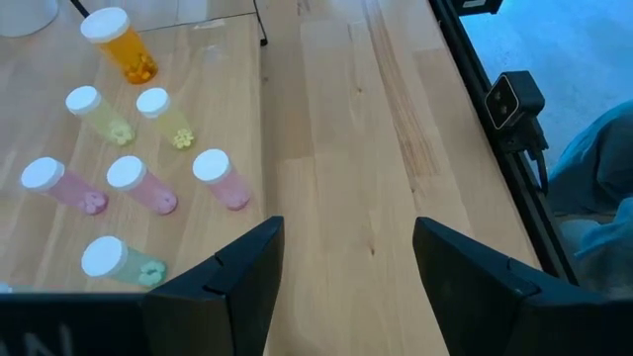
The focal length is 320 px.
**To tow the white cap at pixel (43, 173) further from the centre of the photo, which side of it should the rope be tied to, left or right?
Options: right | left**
left

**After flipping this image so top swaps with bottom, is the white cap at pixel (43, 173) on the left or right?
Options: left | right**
left

